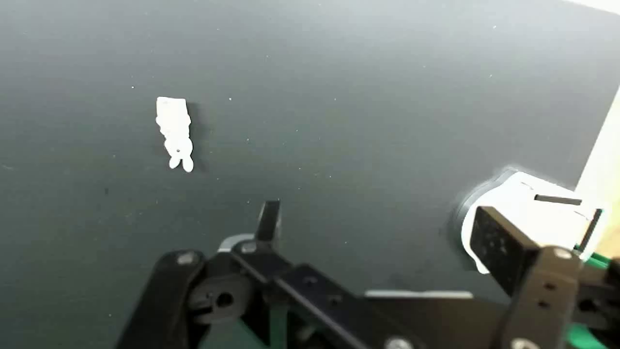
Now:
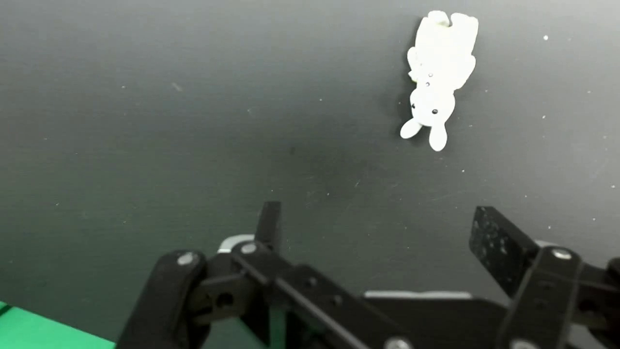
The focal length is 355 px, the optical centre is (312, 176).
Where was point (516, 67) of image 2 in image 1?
[222, 116]
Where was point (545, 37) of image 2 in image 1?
[230, 98]
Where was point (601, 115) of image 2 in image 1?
[276, 132]
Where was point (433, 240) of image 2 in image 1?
[218, 224]
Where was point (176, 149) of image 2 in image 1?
[18, 210]
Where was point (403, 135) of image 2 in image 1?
[171, 167]
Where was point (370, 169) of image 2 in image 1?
[162, 191]
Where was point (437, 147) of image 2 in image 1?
[188, 169]
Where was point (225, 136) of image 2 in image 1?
[54, 193]
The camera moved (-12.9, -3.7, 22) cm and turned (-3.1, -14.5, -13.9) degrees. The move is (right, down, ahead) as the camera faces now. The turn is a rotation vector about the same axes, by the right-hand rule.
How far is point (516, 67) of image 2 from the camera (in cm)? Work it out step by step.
Match in image 1: (222, 116)
Lens distortion: small
Without the rotation = (222, 116) rotated by (3.1, 14.5, 13.9) degrees = (331, 89)
Parallax in x = 331 - 516 = -185 px
Pixels from centre = 331 - 312 = 19 px
Depth = (focal length · move right - pixels from centre · move ahead) / parallax = (355 · (-12.9) - 19 · 22) / (-185) = (-4579.5 - 418) / (-185) = -4997.5 / (-185) = 27.0 cm
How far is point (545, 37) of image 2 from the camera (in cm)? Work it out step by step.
Match in image 1: (230, 98)
Lens distortion: small
Without the rotation = (230, 98) rotated by (3.1, 14.5, 13.9) degrees = (343, 73)
Parallax in x = 343 - 545 = -202 px
Pixels from centre = 343 - 312 = 31 px
Depth = (focal length · move right - pixels from centre · move ahead) / parallax = (355 · (-12.9) - 31 · 22) / (-202) = (-4579.5 - 682) / (-202) = -5261.5 / (-202) = 26.0 cm
